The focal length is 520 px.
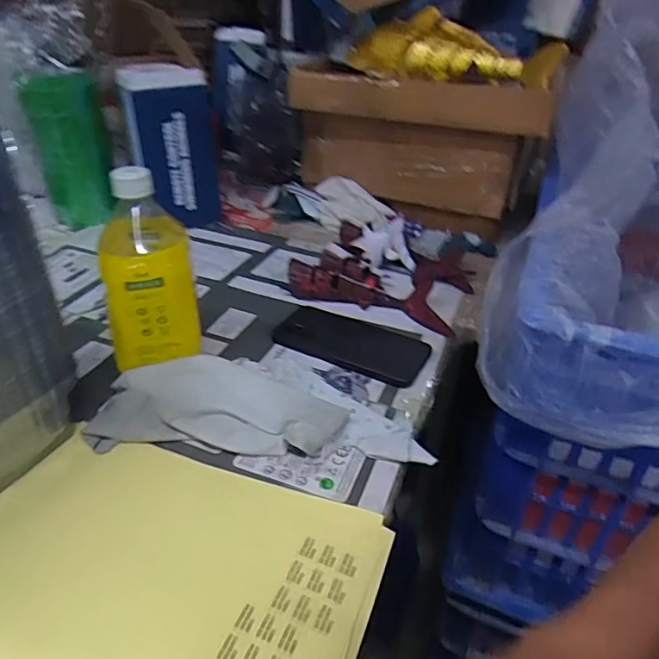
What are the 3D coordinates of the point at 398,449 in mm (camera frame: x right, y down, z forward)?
(58, 102, 450)

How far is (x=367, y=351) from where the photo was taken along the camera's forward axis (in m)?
0.557

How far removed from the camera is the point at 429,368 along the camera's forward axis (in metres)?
0.547

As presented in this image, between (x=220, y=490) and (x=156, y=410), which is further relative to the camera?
(x=156, y=410)

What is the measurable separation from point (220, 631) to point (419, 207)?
682 mm

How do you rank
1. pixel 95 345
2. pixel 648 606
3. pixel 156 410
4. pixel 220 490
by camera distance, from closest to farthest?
pixel 648 606
pixel 220 490
pixel 156 410
pixel 95 345

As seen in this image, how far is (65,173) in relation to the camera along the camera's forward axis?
0.777 meters

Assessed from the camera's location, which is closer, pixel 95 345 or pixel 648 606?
pixel 648 606

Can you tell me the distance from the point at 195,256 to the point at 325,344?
0.280m

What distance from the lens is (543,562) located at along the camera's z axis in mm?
637

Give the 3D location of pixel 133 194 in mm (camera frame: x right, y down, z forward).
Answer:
(-160, -110, 420)

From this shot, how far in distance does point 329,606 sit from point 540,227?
17.54 inches

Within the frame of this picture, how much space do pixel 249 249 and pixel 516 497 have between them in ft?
1.602

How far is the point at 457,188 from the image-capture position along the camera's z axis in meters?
0.807

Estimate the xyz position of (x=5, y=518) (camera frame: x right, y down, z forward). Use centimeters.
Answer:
(-23.9, 13.9, 38.2)

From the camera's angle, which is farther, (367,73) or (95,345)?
(367,73)

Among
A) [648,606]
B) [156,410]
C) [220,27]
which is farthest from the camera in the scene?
[220,27]

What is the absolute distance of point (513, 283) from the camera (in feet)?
1.818

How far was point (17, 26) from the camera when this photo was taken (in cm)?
62.7

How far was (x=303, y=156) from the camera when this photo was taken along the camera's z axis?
902 millimetres

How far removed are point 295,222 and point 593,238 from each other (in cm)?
46.7

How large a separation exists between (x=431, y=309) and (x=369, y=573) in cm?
33.7

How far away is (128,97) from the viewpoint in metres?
0.682
